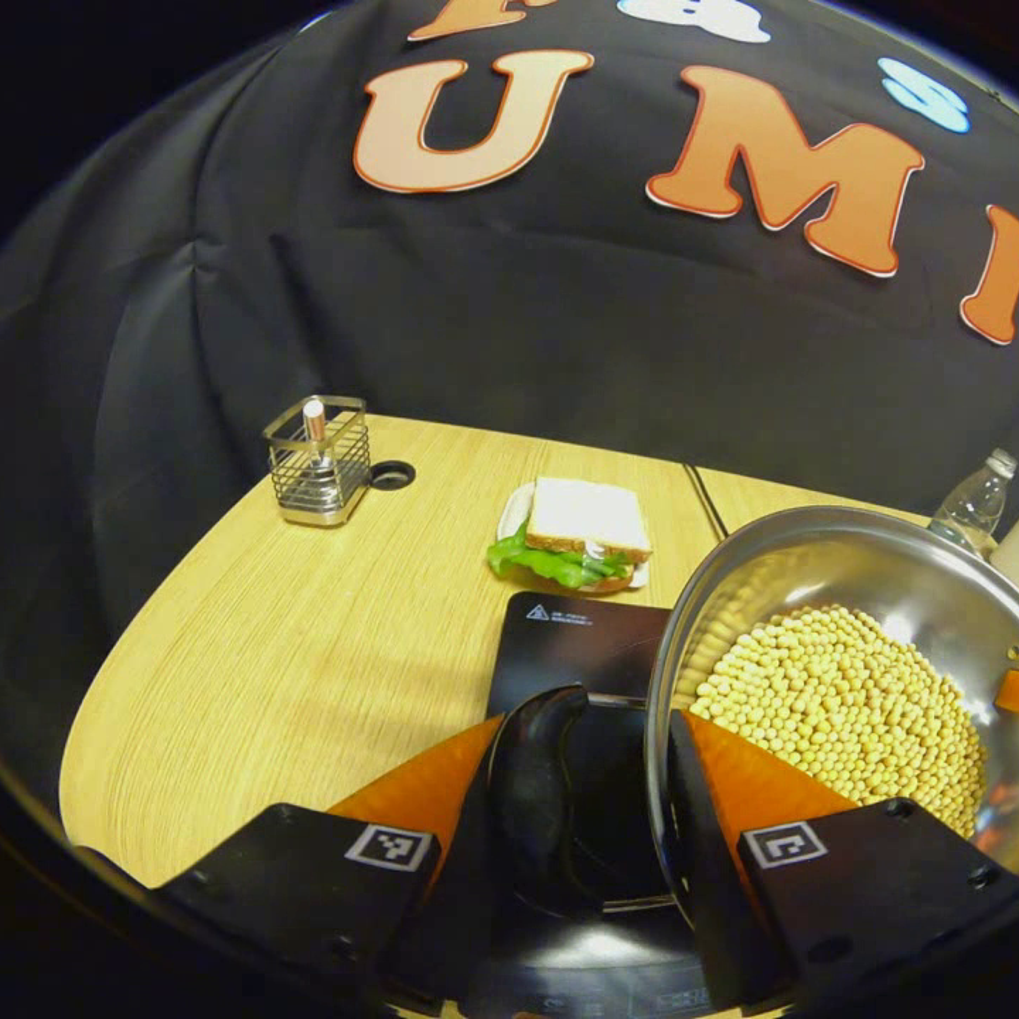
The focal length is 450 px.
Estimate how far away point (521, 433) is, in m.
0.658
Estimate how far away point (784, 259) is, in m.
0.427
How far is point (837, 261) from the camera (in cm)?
40.9
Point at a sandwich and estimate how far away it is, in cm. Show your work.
Position in the image: (578, 542)
Edge pixels: (523, 523), (651, 550)
Size in the image = √((651 − 523)² + (550 − 523)²) = 131 px
Real size ≈ 11.1 cm
Distance from the camera = focal length × real size / size in the image = 450 × 11.1 / 131 = 38.1 cm
